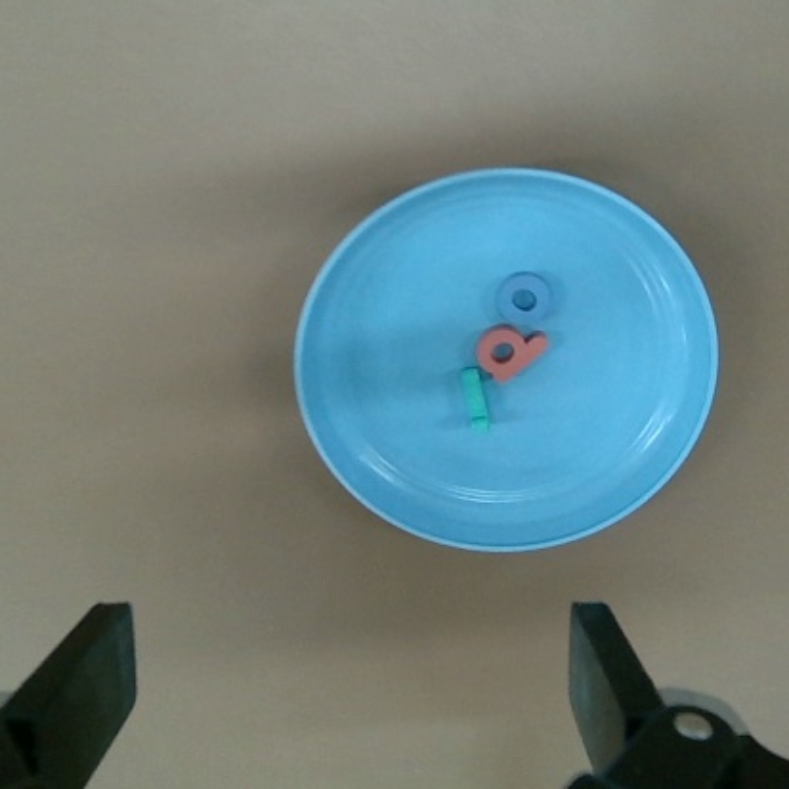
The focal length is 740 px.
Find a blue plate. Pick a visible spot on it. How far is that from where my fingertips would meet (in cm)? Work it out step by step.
Where the fingertips would meet: at (354, 618), depth: about 16.4 cm
Blue plate: at (593, 426), depth: about 37.3 cm
Forward = object depth - fingertip depth = 37.3 - 16.4 = 20.9 cm
Right of the fingertips: about 10.7 cm
Down from the fingertips: about -1.8 cm
Total distance = sqrt(forward^2 + right^2 + down^2) = sqrt(20.9^2 + 10.7^2 + (-1.8)^2) = 23.5 cm
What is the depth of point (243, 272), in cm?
36.2
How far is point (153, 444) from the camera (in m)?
0.399
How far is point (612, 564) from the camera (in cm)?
41.2
